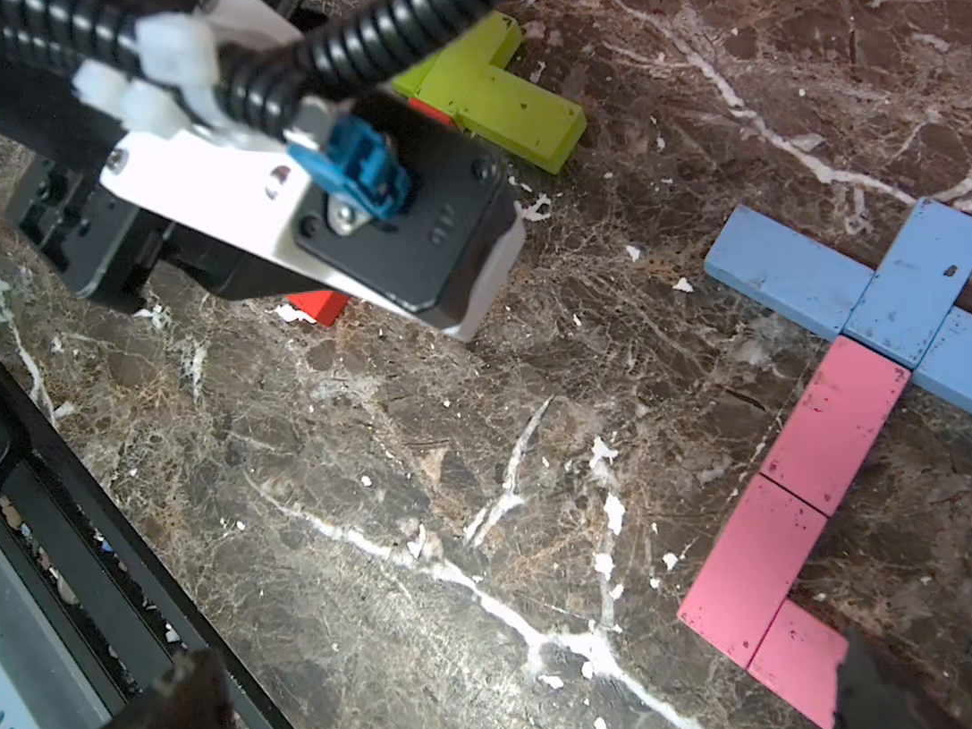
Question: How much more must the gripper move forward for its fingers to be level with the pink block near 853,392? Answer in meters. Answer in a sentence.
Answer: To be level with the pink block near 853,392, the gripper must still advance 0.136 m.

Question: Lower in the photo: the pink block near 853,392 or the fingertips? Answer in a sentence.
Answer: The fingertips are lower in the photo.

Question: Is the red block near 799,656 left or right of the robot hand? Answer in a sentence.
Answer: Relative to the end effector, the red block near 799,656 falls on the right.

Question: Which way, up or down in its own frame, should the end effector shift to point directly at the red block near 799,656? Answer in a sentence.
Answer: In the gripper's frame, pointing straight at the red block near 799,656 requires the gripper to move down.

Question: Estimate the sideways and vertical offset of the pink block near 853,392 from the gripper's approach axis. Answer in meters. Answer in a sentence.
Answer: Aligning the claw with the pink block near 853,392 in the end effector's frame takes 0.124 m to the right and 0.034 m down.

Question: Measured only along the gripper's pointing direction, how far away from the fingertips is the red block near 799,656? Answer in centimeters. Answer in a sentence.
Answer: Counting only the direction the gripper points, the red block near 799,656 is ahead of the jaw tips by 8.3 cm.

